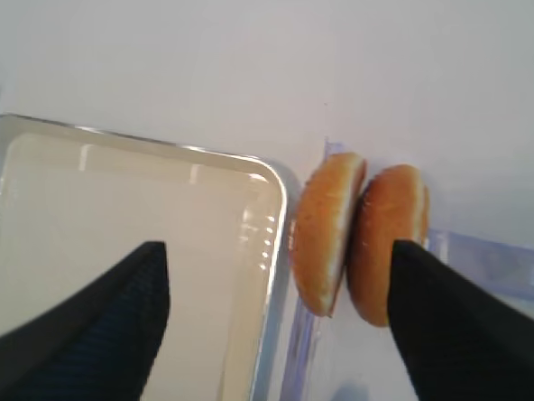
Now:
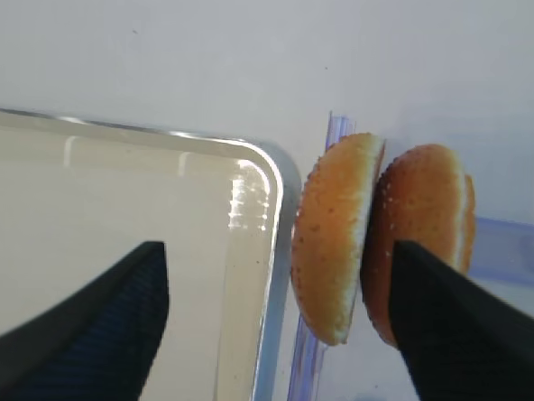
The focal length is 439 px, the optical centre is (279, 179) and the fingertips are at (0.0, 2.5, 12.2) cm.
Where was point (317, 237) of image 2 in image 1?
[309, 223]
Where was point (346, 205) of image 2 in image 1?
[331, 200]
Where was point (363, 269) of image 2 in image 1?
[345, 258]
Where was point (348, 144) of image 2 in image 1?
[335, 158]
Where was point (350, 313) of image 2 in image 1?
[334, 284]
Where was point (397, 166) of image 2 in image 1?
[374, 179]
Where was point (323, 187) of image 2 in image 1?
[315, 188]
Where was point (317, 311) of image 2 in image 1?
[307, 280]
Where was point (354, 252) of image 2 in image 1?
[336, 234]
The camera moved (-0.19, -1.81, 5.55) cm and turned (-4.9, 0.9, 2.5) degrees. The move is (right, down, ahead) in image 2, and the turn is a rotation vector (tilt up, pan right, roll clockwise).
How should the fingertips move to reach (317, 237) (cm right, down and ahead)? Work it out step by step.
In image 1: (309, 223)
Lens distortion: small
Without the rotation = (309, 223) rotated by (4.9, -0.9, -2.5) degrees = (303, 184)
Parallax in y = 184 - 237 = -53 px
Pixels from centre = 184 - 179 = 5 px
Depth = (focal length × move down - pixels from centre × move ahead) / parallax = (439 × (-1.81) - 5 × 5.55) / (-53) = (-794.59 - 27.75) / (-53) = -822.34 / (-53) = 15.5 cm
Right of the camera = (x - centre x) × depth / focal length = (317 - 279) × 15.5 / 439 = 1.3 cm
Down from the camera = (y - centre y) × depth / focal length = (237 - 179) × 15.5 / 439 = 2.0 cm
Offset = (right, down, depth) - fingertips = (1.3, 2.0, 15.5) - (0.0, 2.5, 12.2) = (1.3, -0.5, 3.3) cm
Would closing now pinch that exact spot? no
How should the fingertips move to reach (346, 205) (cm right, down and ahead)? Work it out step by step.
In image 1: (331, 200)
Lens distortion: small
Without the rotation = (331, 200) rotated by (4.9, -0.9, -2.5) degrees = (324, 160)
Parallax in y = 160 - 205 = -45 px
Pixels from centre = 160 - 179 = -19 px
Depth = (focal length × move down - pixels from centre × move ahead) / parallax = (439 × (-1.81) - (-19) × 5.55) / (-45) = (-794.59 - (-105.45)) / (-45) = -689.14 / (-45) = 15.3 cm
Right of the camera = (x - centre x) × depth / focal length = (346 - 279) × 15.3 / 439 = 2.3 cm
Down from the camera = (y - centre y) × depth / focal length = (205 - 179) × 15.3 / 439 = 0.9 cm
Offset = (right, down, depth) - fingertips = (2.3, 0.9, 15.3) - (0.0, 2.5, 12.2) = (2.3, -1.6, 3.1) cm
Would closing now pinch that exact spot? no
